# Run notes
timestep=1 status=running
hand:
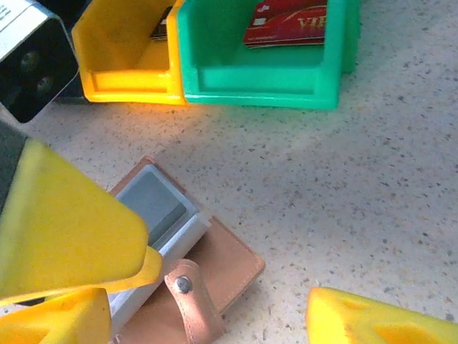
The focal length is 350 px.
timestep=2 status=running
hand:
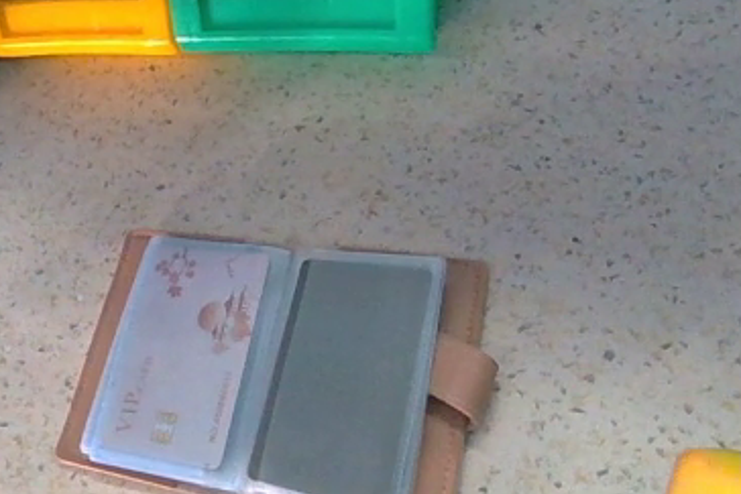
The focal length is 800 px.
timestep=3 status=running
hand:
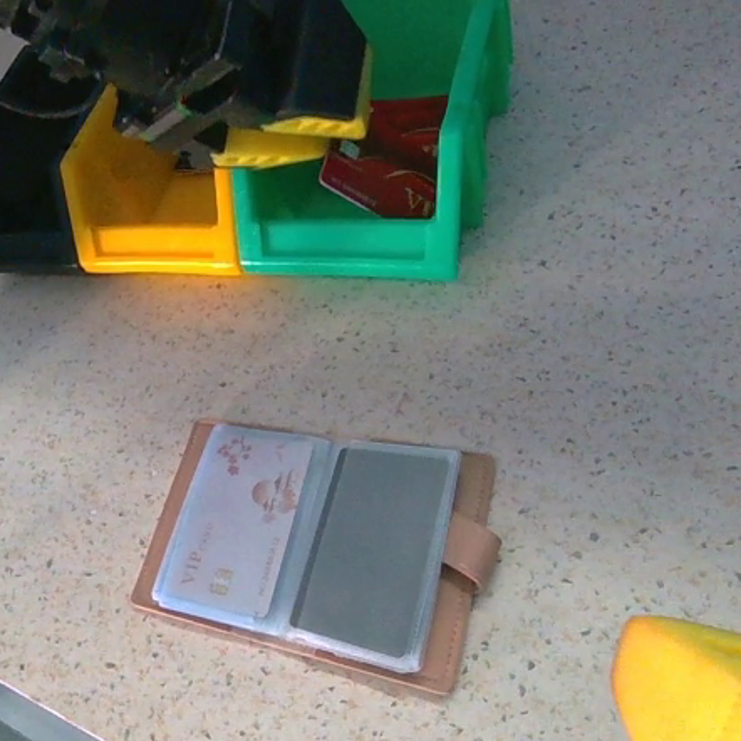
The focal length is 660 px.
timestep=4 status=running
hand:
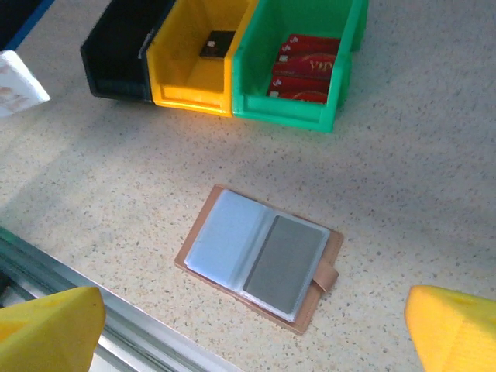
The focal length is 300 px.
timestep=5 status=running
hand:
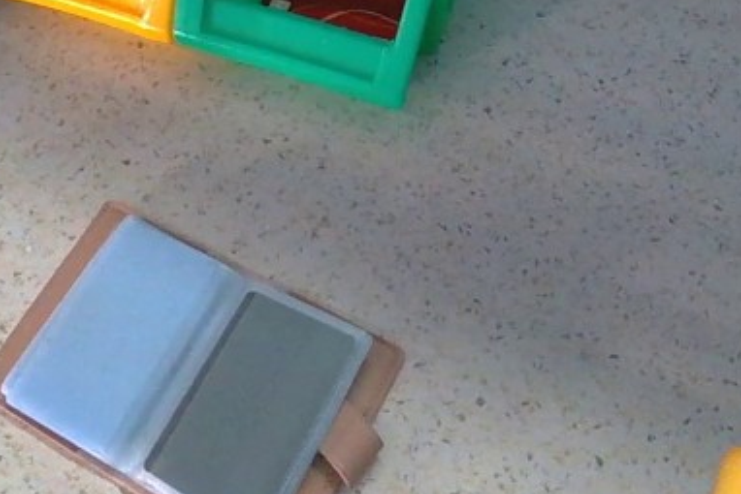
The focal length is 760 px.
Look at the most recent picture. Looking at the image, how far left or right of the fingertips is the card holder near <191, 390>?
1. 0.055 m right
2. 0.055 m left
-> 2
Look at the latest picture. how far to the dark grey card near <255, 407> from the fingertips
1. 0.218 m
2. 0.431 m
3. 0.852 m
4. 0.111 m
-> 1
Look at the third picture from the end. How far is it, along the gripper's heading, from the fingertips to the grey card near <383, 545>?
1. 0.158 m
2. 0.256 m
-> 1
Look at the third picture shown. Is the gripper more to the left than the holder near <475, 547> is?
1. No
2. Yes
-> 2
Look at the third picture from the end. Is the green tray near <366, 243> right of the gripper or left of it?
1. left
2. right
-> 2
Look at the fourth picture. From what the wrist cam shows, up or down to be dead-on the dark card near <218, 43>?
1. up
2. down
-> 1
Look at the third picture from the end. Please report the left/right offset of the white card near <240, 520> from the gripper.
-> 0.019 m left
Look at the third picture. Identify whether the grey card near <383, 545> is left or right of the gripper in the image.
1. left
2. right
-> 2
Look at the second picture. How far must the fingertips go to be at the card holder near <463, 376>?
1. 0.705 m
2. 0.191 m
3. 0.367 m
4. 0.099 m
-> 2
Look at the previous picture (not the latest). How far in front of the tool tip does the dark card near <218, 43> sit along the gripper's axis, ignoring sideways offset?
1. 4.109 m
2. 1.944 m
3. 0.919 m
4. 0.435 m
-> 4
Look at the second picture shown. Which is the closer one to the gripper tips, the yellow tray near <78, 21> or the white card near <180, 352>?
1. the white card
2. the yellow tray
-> 1
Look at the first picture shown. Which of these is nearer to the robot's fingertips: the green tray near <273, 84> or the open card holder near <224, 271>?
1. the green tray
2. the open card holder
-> 2
